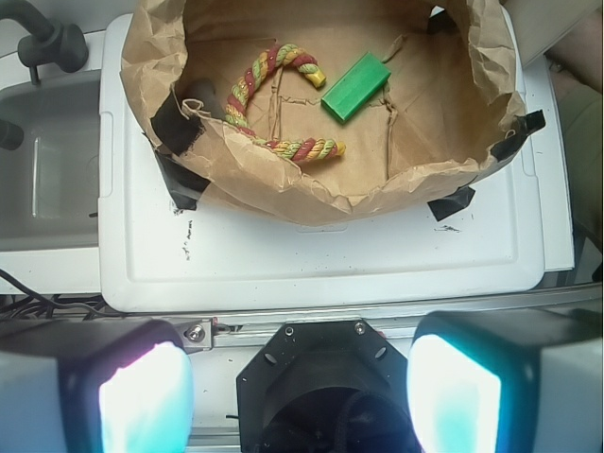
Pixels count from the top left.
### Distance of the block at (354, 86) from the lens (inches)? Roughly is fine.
11 in

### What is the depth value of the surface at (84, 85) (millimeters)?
291 mm

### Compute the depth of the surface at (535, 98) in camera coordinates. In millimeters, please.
298 mm

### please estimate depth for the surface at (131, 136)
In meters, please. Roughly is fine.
0.28 m

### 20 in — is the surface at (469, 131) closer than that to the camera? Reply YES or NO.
YES

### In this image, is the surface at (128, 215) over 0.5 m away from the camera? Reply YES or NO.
NO

